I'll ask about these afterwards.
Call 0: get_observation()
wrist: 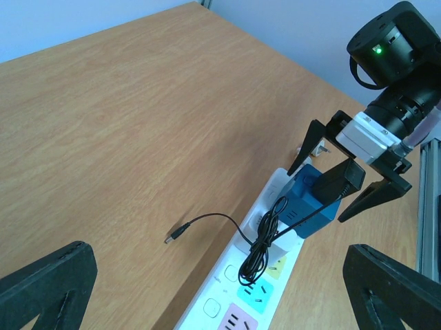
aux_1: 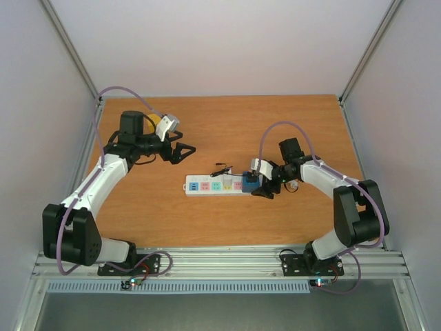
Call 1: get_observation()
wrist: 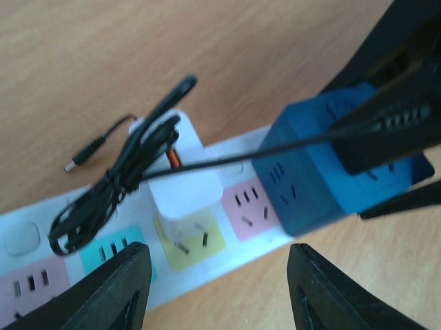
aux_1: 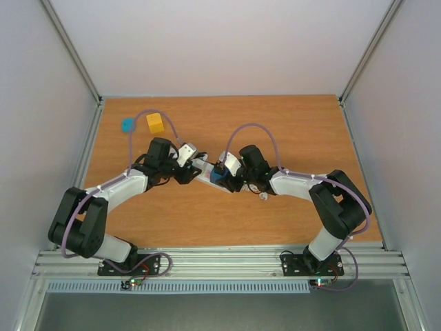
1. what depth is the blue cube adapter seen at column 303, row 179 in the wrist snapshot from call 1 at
13 centimetres
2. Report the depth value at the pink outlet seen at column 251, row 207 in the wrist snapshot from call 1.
17 centimetres
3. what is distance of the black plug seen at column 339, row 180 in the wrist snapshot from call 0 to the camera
28 centimetres
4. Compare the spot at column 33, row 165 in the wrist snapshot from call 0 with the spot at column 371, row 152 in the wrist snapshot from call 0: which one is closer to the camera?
The spot at column 371, row 152 in the wrist snapshot from call 0
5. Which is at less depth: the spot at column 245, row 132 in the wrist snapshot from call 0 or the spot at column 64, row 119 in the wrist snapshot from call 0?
The spot at column 64, row 119 in the wrist snapshot from call 0
